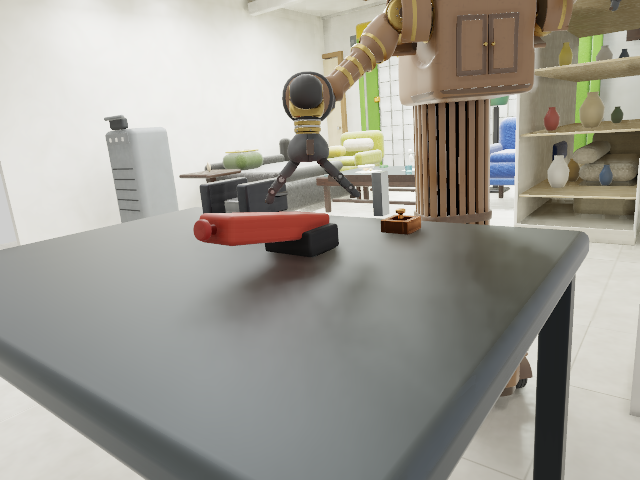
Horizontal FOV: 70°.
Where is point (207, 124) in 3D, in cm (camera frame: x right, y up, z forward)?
(-158.9, 163.1, 646.3)

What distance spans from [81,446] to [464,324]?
1.642m

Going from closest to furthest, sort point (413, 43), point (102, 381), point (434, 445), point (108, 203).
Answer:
1. point (434, 445)
2. point (102, 381)
3. point (413, 43)
4. point (108, 203)

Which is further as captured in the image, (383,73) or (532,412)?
(383,73)

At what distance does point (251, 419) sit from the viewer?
0.407 m

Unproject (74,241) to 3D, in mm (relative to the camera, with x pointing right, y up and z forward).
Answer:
(-670, -4, 1249)

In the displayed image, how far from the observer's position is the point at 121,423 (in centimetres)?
42.7

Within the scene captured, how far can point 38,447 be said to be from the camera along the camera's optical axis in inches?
65.72

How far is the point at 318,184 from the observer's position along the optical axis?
225.72 inches

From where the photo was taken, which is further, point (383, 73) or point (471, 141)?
point (383, 73)

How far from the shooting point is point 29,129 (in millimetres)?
4701

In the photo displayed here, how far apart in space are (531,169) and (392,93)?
398.0cm

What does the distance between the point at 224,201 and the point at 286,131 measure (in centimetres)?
671.2

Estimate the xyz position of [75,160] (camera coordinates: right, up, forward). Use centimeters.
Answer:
(-271.7, 88.3, 508.6)

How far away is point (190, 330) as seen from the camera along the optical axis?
607 millimetres

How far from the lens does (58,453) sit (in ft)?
5.339

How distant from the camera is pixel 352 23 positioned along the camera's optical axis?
7942 mm

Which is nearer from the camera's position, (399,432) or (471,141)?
(399,432)

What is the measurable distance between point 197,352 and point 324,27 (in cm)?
872.1

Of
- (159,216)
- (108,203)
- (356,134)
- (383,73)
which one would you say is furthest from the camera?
(383,73)

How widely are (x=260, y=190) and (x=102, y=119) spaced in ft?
15.934

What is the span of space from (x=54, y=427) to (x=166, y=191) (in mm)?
3464

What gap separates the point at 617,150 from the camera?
4.655m
